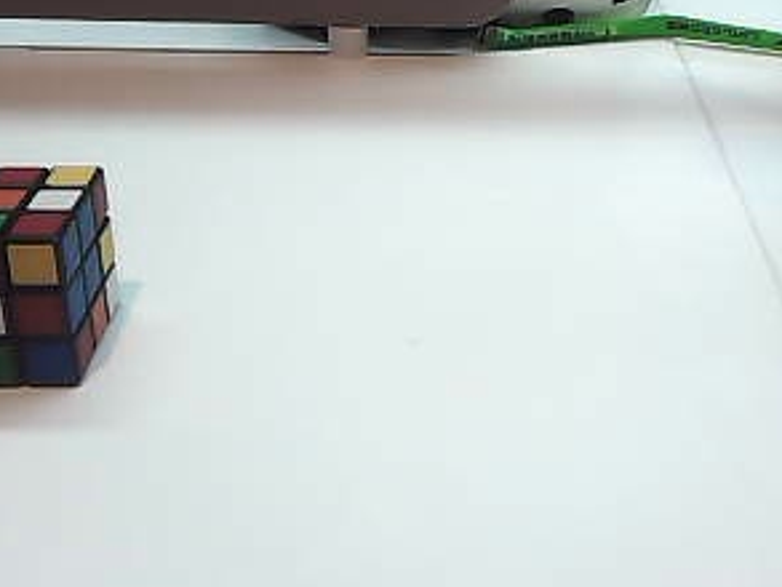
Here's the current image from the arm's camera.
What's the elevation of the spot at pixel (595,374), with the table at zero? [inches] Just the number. 0.0
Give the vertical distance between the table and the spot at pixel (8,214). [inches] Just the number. 2.3
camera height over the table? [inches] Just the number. 9.6
